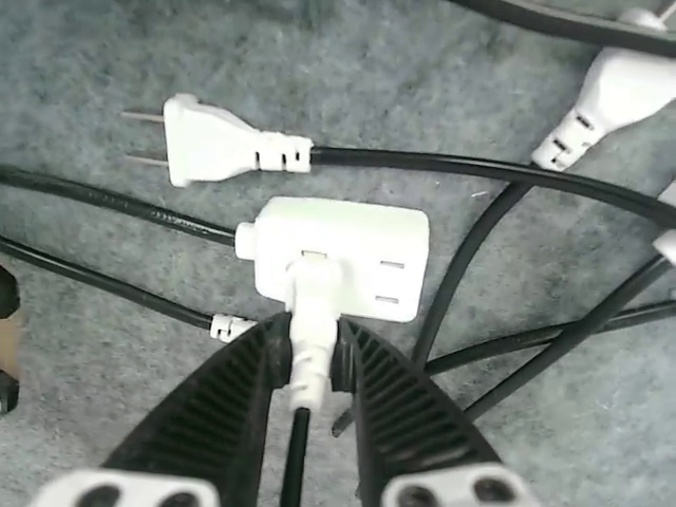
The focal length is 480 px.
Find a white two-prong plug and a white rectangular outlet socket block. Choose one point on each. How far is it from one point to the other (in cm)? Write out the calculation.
White two-prong plug: pixel (314, 297), depth ≈ 12.9 cm
White rectangular outlet socket block: pixel (359, 255), depth ≈ 14.0 cm
Offset across the image ≈ 1.7 cm
Depth offset = 14.0 - 12.9 = 1.1 cm
Straight-line distance = √(offset across the image² + depth offset²) = √(1.7² + 1.1²) = 2.0 cm
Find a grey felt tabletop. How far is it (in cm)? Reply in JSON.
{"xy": [107, 63], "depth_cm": 13.4}
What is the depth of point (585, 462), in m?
0.18
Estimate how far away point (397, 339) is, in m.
0.17
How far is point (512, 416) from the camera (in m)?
0.17
